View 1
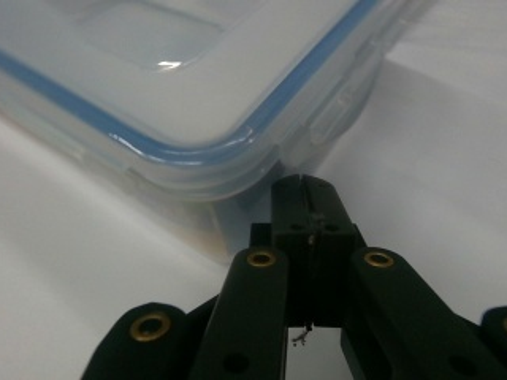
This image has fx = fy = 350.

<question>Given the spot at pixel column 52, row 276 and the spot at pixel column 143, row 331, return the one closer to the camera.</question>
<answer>The spot at pixel column 143, row 331 is closest.</answer>
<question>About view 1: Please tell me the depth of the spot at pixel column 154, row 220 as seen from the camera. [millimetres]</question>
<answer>Its depth is about 134 millimeters.</answer>
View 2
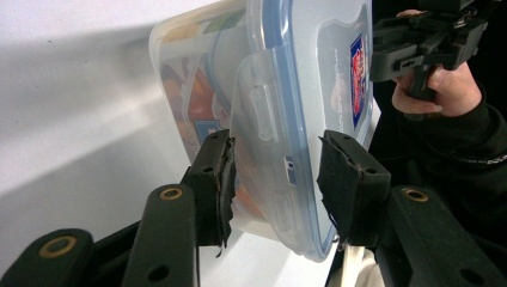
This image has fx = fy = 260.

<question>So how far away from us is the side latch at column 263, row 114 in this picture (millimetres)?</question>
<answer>Roughly 96 millimeters.</answer>
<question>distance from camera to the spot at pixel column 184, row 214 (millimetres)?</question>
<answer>About 61 millimeters.</answer>
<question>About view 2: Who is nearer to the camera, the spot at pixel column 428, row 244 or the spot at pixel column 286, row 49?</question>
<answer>Should be the spot at pixel column 428, row 244.</answer>
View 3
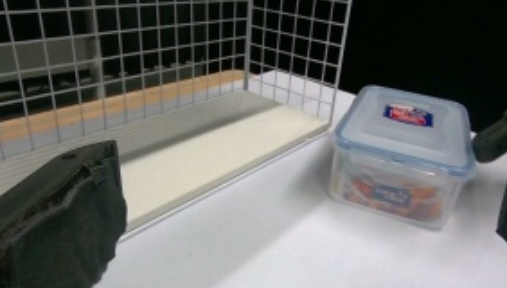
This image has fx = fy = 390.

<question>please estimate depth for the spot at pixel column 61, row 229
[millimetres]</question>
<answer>It's about 70 millimeters away.</answer>
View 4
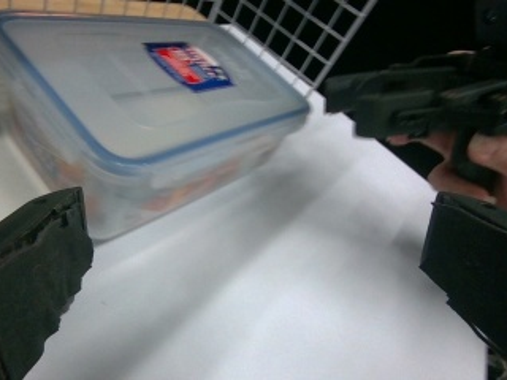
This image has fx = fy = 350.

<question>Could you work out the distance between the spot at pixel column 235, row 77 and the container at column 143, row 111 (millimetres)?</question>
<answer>Roughly 95 millimeters.</answer>
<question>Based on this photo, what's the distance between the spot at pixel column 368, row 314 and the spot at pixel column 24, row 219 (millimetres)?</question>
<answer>261 millimeters</answer>
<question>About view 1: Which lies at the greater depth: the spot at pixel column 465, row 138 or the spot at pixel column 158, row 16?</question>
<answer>The spot at pixel column 158, row 16 is the farther one.</answer>
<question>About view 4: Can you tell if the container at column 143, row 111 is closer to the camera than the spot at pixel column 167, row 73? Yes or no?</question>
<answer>yes</answer>
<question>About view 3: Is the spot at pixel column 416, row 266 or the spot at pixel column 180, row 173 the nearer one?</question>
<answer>The nearer one is the spot at pixel column 416, row 266.</answer>
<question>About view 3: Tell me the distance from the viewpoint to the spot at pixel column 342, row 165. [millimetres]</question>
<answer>Estimated at 352 millimeters.</answer>
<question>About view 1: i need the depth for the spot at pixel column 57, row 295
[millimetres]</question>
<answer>Looks like 124 millimeters.</answer>
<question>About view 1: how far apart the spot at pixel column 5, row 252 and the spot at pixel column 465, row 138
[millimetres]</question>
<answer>Somewhere around 198 millimeters.</answer>
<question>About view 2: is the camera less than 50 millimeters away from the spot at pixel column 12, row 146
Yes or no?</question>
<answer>no</answer>
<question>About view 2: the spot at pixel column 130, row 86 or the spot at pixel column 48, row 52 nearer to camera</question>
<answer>Should be the spot at pixel column 48, row 52.</answer>
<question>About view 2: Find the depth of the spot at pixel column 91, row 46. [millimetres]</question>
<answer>139 millimeters, roughly.</answer>
